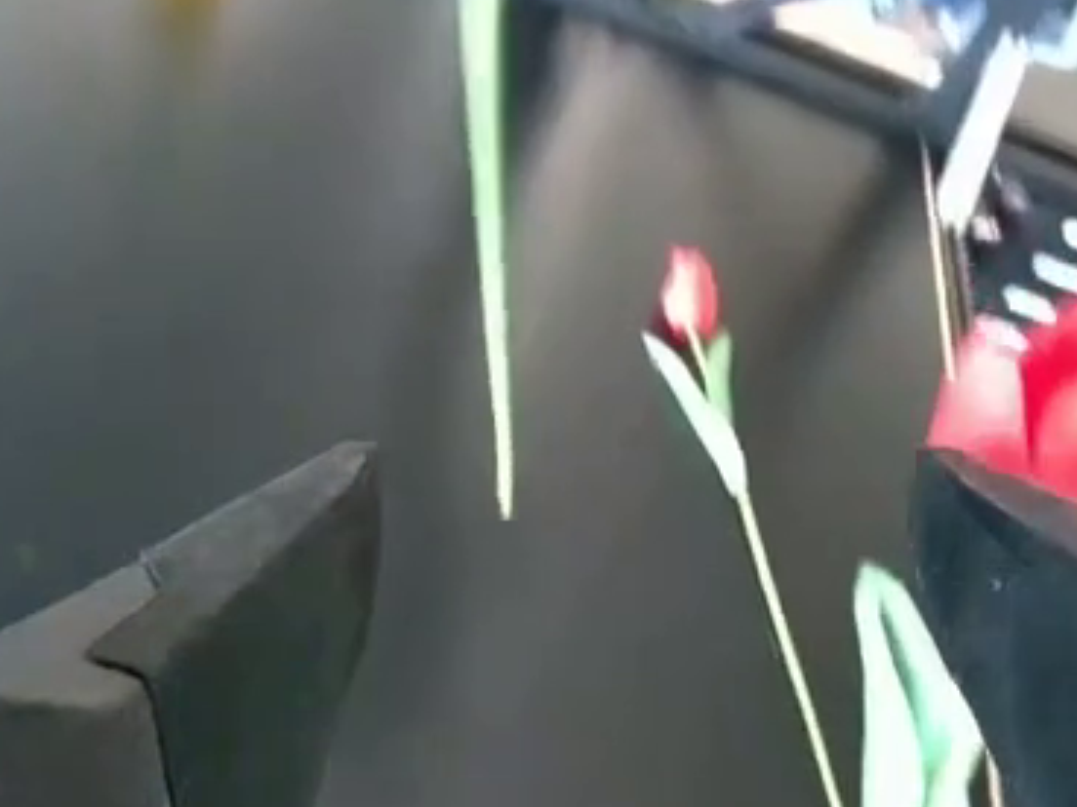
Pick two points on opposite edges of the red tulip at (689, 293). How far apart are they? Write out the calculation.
Actual size ≈ 5.8 cm
Endpoints: (689, 249), (689, 343)
Size in the image = 343 - 249 = 94 px
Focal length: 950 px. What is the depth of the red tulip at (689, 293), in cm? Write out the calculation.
Distance = focal length · actual size / size in the image = 950 · 5.8 / 94 = 58.6 cm
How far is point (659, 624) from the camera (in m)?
0.443
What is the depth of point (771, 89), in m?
0.796
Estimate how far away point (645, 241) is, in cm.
62.0
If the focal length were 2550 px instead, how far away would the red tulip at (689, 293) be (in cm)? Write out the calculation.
Distance = focal length · actual size / size in the image = 2550 · 5.8 / 94 = 157.3 cm
